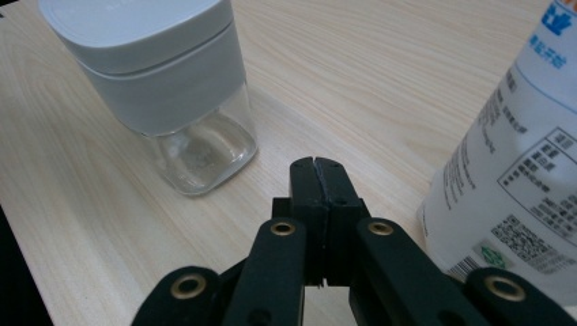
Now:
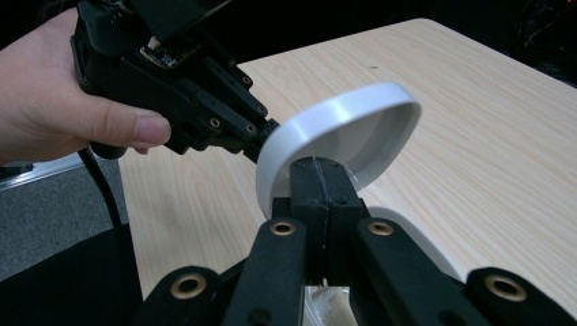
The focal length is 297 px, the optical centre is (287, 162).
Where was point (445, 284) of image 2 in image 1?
on the gripper
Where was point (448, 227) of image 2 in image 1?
[298, 59]
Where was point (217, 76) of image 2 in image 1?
out of view
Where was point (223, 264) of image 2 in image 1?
[80, 133]
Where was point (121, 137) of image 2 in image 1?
moved
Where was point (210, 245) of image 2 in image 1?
[64, 123]
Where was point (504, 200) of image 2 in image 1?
[349, 31]
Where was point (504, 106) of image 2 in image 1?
out of view
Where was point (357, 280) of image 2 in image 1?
on the gripper
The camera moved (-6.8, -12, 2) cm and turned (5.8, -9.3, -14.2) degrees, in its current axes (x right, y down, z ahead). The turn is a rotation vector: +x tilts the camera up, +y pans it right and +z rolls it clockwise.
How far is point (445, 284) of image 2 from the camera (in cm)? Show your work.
In image 1: it moves with the camera, so can't triangulate
Estimated depth ≈ 5.4 cm
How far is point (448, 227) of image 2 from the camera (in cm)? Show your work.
In image 1: (298, 59)
Lens distortion: small
Corrected for the turn = (298, 59) rotated by (-5.8, 9.3, 14.2) degrees = (367, 101)
Shift in y = 101 − 227 = -126 px
Pixels from centre = 101 − 162 = -61 px
Depth = (focal length × move down − pixels from centre × move ahead) / shift = (297 × (-12) − (-61) × 2) / (-126) = (-3564 − (-122)) / (-126) = -3442 / (-126) = 27.3 cm
